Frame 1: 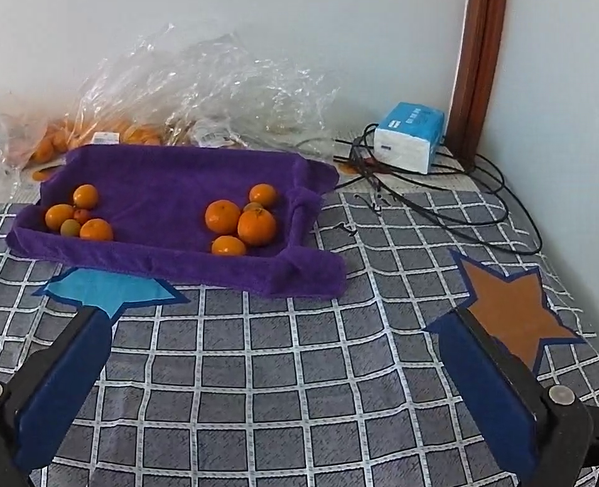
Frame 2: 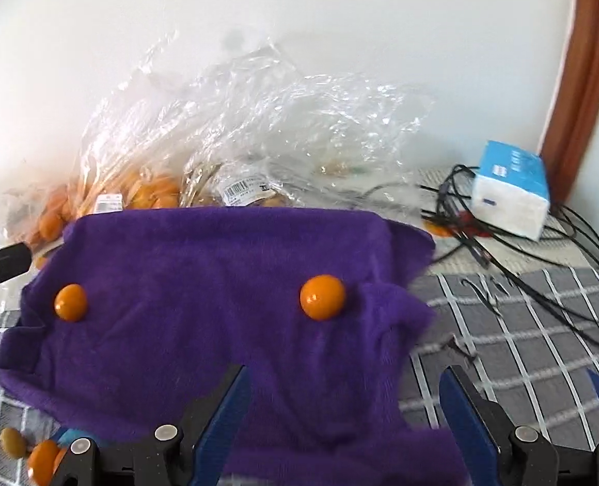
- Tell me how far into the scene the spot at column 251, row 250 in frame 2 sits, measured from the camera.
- The distance from the camera to the spot at column 251, row 250 in frame 2 comes out to 28.5 centimetres.
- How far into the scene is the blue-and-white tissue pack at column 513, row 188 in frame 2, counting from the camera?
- In camera coordinates, the blue-and-white tissue pack at column 513, row 188 in frame 2 has a depth of 27.2 centimetres.
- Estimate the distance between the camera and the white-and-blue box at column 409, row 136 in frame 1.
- The estimated depth of the white-and-blue box at column 409, row 136 in frame 1 from the camera is 53.1 centimetres.
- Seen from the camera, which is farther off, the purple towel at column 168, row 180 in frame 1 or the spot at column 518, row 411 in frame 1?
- Between the spot at column 518, row 411 in frame 1 and the purple towel at column 168, row 180 in frame 1, the one that lies farther from the camera is the purple towel at column 168, row 180 in frame 1.
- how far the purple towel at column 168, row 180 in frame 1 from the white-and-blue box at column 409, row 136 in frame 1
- The Euclidean distance from the purple towel at column 168, row 180 in frame 1 to the white-and-blue box at column 409, row 136 in frame 1 measures 34.9 centimetres.
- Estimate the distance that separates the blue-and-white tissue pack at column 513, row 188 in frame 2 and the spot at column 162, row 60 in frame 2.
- The 3D distance between the blue-and-white tissue pack at column 513, row 188 in frame 2 and the spot at column 162, row 60 in frame 2 comes to 43.5 centimetres.
